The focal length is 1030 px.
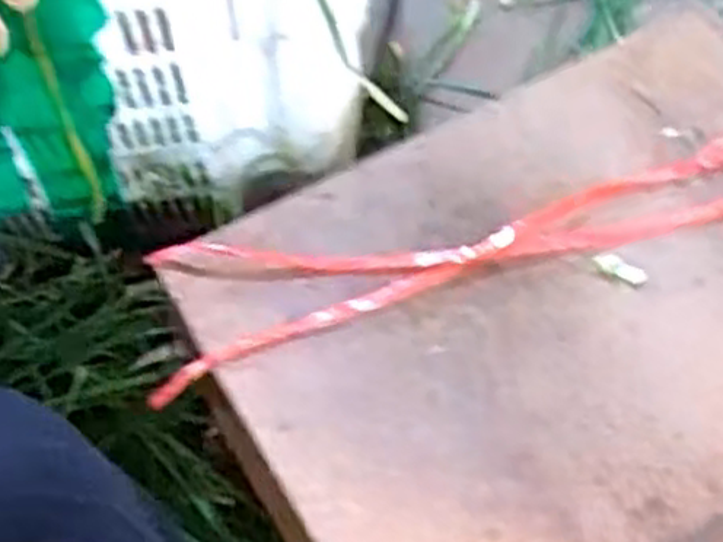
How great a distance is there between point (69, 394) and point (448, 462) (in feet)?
1.139

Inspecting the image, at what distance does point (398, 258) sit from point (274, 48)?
0.179 meters

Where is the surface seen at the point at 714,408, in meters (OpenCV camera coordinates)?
(0.163, 0.064, 0.471)

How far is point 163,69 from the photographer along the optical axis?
0.624m

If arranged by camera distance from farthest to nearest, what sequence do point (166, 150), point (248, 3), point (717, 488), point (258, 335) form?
point (166, 150), point (248, 3), point (258, 335), point (717, 488)

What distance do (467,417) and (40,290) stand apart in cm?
41.5

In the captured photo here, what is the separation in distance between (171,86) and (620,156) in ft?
0.912

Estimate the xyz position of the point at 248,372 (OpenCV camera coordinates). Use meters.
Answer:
(-0.054, 0.049, 0.493)

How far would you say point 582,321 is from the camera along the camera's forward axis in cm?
50.4

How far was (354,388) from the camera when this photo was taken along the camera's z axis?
0.485m

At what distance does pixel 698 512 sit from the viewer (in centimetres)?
45.0

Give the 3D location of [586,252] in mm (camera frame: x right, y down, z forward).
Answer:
(115, -9, 521)

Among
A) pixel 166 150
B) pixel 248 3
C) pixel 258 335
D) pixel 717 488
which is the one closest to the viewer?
pixel 717 488

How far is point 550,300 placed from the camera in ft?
1.674

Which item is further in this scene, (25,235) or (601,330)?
(25,235)

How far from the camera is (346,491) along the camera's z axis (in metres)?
0.456

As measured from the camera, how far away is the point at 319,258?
20.48 inches

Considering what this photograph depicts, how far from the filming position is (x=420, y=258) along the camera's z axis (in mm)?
515

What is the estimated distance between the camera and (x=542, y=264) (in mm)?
519

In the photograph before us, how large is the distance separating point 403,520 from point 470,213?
17.3 centimetres

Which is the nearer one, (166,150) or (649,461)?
(649,461)

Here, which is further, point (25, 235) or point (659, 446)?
point (25, 235)
